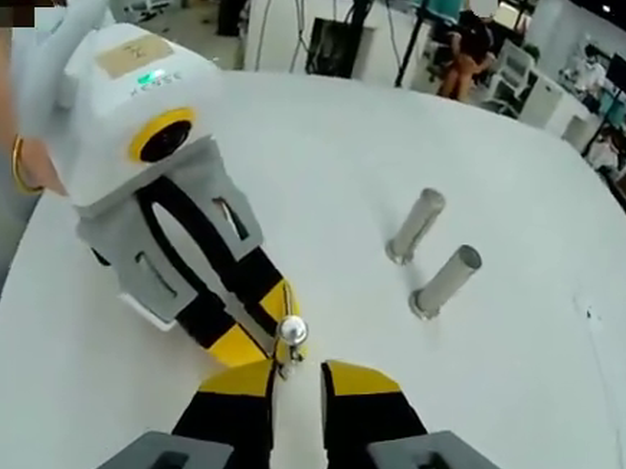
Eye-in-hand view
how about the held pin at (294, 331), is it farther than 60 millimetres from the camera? yes
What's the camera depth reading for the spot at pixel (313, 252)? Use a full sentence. The spot at pixel (313, 252) is at a depth of 233 millimetres.
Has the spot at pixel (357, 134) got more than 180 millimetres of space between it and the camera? yes
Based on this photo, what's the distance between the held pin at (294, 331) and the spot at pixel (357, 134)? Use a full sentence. The 3D distance between the held pin at (294, 331) and the spot at pixel (357, 134) comes to 294 millimetres.
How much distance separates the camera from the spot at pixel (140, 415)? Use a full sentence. The range from the camera to the spot at pixel (140, 415) is 132 millimetres.
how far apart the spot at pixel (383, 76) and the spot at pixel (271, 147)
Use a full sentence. The distance of the spot at pixel (383, 76) from the spot at pixel (271, 147) is about 1966 millimetres.
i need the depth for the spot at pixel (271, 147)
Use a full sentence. The range from the camera to the spot at pixel (271, 147) is 309 millimetres.
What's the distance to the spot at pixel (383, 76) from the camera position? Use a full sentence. The scene depth at the spot at pixel (383, 76) is 1904 millimetres.
